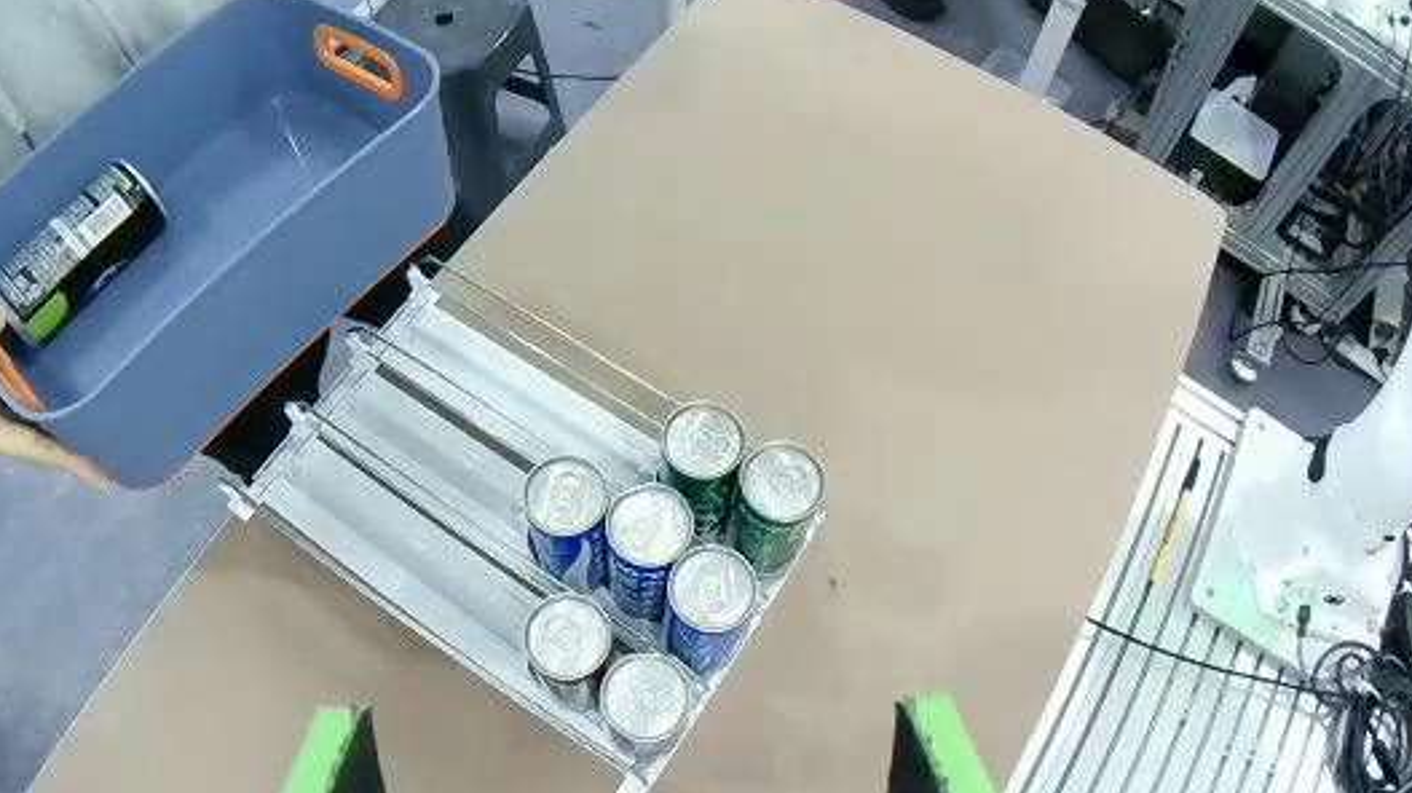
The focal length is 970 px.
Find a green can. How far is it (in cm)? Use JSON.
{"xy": [781, 480], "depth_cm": 57.0}
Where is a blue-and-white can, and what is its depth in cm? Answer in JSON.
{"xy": [708, 598], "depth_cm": 53.8}
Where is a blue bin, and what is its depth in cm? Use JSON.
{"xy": [279, 129], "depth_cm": 63.6}
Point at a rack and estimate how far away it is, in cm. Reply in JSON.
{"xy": [395, 480], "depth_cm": 71.2}
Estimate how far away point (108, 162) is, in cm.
55.8
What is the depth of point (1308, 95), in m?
1.737
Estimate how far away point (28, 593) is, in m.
1.547
